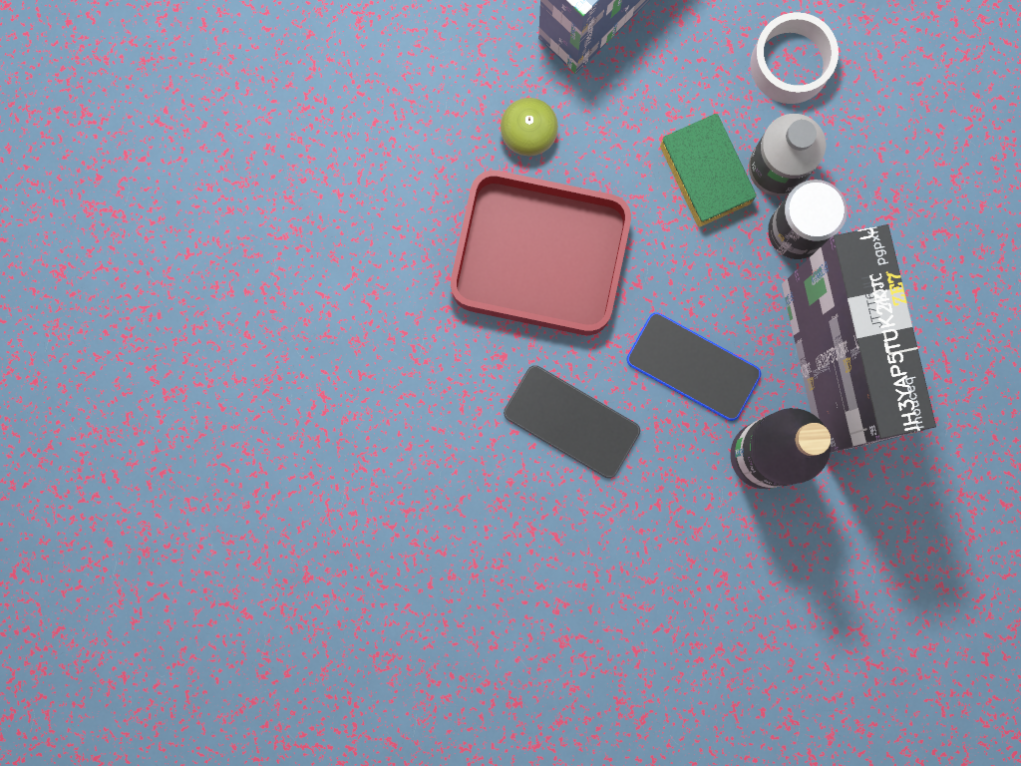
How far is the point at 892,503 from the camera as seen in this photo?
177.7 centimetres

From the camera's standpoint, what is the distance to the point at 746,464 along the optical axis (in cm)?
167.9

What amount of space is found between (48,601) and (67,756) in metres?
0.17

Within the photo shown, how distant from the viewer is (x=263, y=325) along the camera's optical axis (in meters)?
1.80

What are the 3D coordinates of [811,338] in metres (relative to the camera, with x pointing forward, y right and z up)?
(1.703, 0.322, 0.048)

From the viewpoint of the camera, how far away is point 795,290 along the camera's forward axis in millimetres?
1734

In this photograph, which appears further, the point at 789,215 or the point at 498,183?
the point at 498,183

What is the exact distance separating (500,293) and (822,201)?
37.1cm

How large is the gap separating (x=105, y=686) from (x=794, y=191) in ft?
3.04

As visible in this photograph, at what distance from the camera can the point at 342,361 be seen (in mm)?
1793

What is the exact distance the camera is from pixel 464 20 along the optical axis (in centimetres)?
183.1

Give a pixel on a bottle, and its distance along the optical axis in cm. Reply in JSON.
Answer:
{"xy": [787, 154], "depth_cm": 168.6}

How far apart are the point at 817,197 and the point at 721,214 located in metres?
0.13

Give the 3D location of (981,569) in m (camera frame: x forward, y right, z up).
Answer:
(1.769, 0.524, -0.207)

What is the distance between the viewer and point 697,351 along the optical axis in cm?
178.5

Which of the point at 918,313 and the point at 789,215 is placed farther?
the point at 918,313

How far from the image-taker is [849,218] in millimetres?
1807
